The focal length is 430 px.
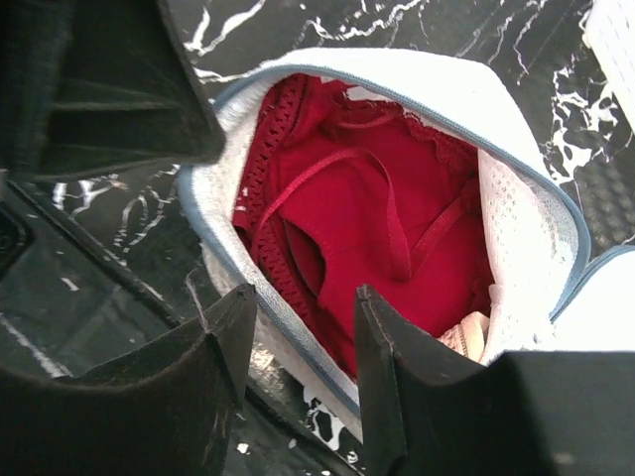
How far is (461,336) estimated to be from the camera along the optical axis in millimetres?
175

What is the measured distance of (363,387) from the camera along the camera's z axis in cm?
10.4

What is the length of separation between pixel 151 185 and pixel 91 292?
77 millimetres

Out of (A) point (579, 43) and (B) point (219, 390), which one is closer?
(B) point (219, 390)

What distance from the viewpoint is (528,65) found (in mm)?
282

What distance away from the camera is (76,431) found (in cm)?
4.4

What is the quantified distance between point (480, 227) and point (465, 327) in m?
0.05

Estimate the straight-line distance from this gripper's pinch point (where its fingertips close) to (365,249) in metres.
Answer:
0.05

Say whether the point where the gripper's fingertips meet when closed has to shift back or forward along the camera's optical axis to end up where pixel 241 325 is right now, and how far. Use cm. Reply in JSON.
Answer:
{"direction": "back", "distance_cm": 3.3}

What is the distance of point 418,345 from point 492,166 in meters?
0.12

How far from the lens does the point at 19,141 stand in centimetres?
10.6

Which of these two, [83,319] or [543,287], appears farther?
[83,319]

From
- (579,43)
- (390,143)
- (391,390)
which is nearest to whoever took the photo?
(391,390)

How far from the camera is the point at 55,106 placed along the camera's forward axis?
11.2cm

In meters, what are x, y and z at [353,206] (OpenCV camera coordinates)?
(0.016, -0.014, 0.190)

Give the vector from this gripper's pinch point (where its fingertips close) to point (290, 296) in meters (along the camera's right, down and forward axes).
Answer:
(-0.005, 0.004, 0.021)

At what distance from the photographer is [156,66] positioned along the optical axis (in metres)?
0.13

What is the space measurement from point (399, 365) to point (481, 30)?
28.4cm

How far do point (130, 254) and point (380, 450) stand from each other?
0.24 meters

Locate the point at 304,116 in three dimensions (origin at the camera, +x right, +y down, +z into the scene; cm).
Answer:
(-0.5, -4.9, 17.6)

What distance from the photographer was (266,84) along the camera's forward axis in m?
0.16

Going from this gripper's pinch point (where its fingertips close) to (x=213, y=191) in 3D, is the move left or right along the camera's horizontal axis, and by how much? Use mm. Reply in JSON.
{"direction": "left", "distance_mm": 35}

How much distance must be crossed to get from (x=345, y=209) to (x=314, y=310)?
1.82 inches

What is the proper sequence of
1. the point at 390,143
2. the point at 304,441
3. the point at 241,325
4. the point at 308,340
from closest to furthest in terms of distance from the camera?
1. the point at 241,325
2. the point at 308,340
3. the point at 390,143
4. the point at 304,441

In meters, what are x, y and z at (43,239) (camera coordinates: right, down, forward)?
(-0.177, 0.001, 0.279)

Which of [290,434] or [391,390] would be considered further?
[290,434]

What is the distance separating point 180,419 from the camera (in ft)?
0.22
